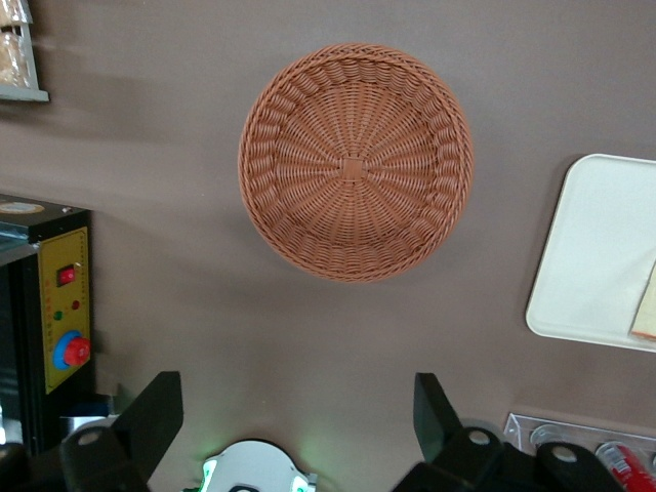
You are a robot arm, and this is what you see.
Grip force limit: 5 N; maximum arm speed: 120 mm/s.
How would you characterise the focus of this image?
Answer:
Generally sharp and clear.
If I want the fingers aimed exactly at the basket at column 357, row 161, how do I shift them without going forward in metres?
Answer:
Right: 0.050 m / up: 0.110 m
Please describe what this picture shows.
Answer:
The picture shows a grey surface viewed from above with a round woven basket, part of a white tray, a black machine with a yellow control panel, a red can in a clear holder, and dark gripper parts along the lower edge.
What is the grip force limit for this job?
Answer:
The grip force limit is 5 N.
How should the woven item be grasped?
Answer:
Gently, by its rim.
